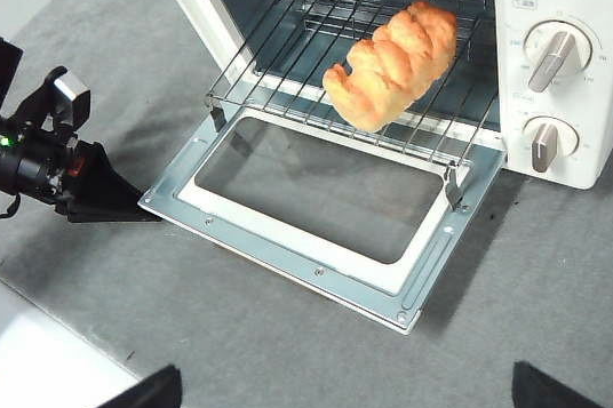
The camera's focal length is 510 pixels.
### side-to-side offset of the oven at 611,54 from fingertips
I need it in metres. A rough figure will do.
Right 0.14 m

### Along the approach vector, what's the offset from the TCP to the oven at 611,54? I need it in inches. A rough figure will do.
Around 7 in

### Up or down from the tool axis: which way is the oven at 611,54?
Up

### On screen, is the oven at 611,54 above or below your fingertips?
Above

